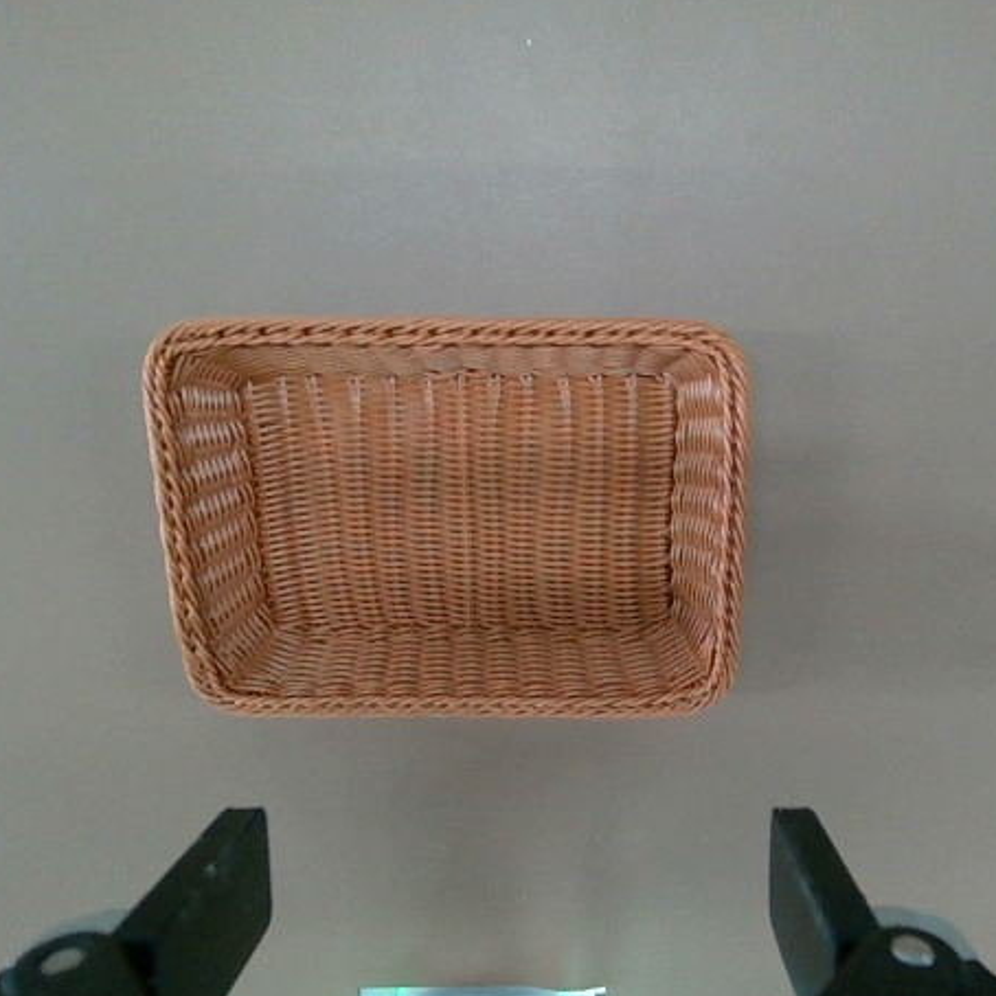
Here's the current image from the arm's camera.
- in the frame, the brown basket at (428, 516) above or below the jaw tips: above
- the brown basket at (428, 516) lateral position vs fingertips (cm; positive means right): -8.6
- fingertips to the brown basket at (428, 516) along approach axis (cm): 39.8
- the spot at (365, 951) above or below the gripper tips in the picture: below
